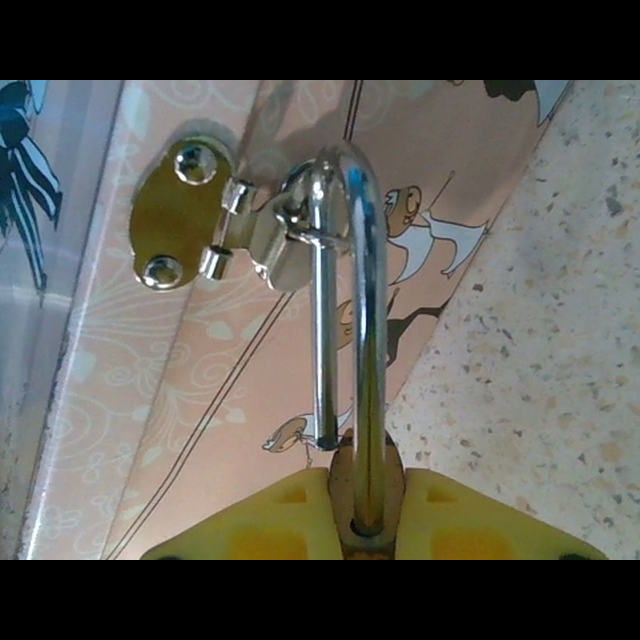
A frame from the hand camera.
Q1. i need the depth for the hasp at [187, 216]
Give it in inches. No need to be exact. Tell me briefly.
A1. Depth: 3 inches.

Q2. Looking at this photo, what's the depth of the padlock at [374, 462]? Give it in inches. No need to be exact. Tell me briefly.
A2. 3 inches.

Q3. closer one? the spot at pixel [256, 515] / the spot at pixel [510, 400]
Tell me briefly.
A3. That would be the spot at pixel [256, 515].

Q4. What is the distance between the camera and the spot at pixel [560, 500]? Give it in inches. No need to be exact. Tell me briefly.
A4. Depth: 4 inches.

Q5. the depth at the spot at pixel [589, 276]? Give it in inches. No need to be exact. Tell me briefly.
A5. Approximately 4 inches.

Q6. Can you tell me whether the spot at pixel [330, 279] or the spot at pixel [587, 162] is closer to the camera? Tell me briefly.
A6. Looks like the spot at pixel [330, 279].

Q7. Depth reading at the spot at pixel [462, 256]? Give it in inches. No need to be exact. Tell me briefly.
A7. 5 inches from the camera.

